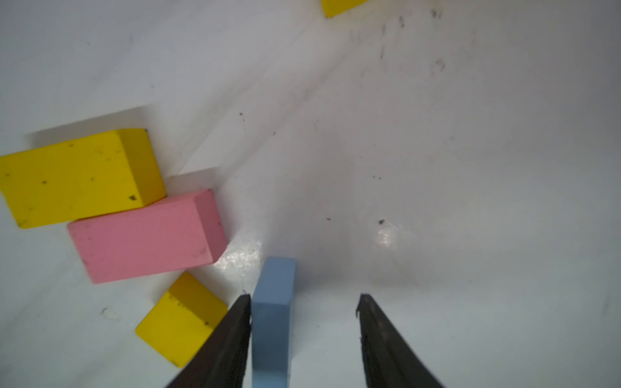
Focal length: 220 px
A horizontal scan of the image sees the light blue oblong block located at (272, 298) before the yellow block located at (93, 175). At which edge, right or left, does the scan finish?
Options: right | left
left

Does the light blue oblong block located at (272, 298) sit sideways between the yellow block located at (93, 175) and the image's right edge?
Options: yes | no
yes

